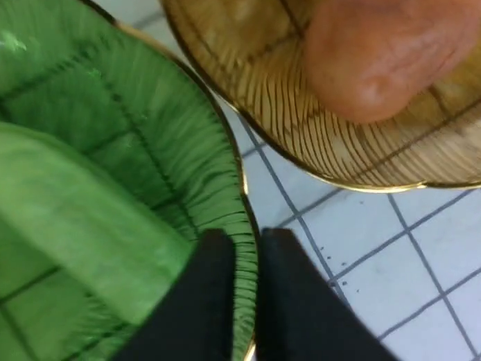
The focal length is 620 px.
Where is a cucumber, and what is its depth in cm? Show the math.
Pixel: (49, 192)
Opposite edges: (27, 240), (92, 162)
Span in the image = sqrt((92 - 27)^2 + (240 - 162)^2) = 102 px
Physical span ≈ 4.1 cm
Distance from the camera = focal length * physical span / span in the image = 620 * 4.1 / 102 = 24.9 cm
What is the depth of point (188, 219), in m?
0.307
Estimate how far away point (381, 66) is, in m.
0.282
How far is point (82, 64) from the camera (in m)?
0.292
